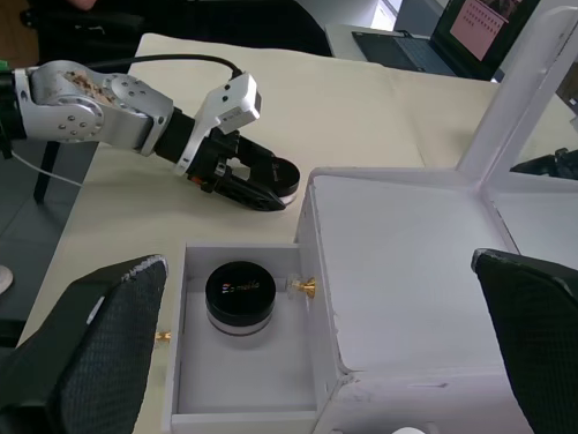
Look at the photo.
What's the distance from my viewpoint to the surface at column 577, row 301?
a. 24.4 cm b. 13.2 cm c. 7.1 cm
c. 7.1 cm
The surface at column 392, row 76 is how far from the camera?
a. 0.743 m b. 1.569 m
a. 0.743 m
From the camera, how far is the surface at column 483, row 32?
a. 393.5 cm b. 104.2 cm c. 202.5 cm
b. 104.2 cm
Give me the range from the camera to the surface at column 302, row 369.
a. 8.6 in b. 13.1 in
b. 13.1 in
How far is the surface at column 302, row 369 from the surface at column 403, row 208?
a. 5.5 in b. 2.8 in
a. 5.5 in
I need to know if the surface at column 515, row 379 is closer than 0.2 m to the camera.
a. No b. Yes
b. Yes
